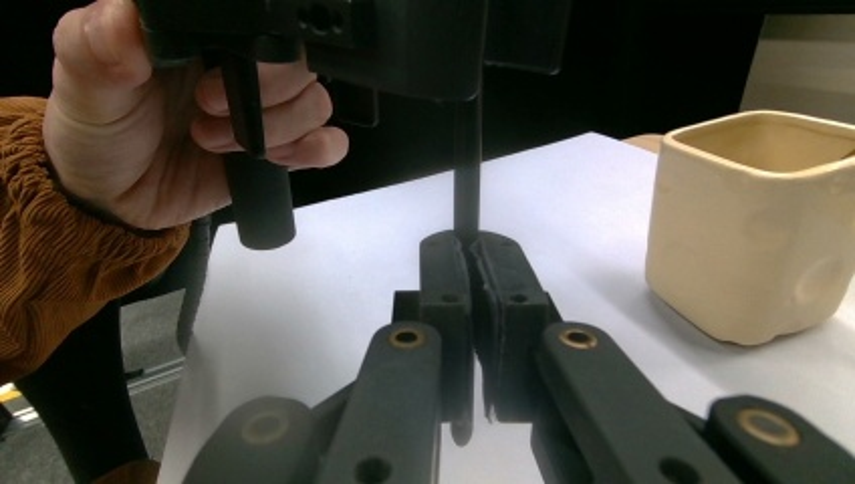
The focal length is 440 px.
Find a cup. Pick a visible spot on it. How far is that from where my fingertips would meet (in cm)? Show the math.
Where the fingertips would meet: at (461, 274), depth ≈ 11.2 cm
Cup: at (749, 267), depth ≈ 21.8 cm
Forward = object depth - fingertip depth = 21.8 - 11.2 = 10.6 cm
Right of the fingertips ≈ 15.3 cm
Down from the fingertips ≈ 0.4 cm
Distance = √(forward² + right² + down²) = √(10.6² + 15.3² + 0.4²) = 18.6 cm
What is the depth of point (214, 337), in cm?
32.9
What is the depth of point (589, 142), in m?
0.557
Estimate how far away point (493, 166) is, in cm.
53.6
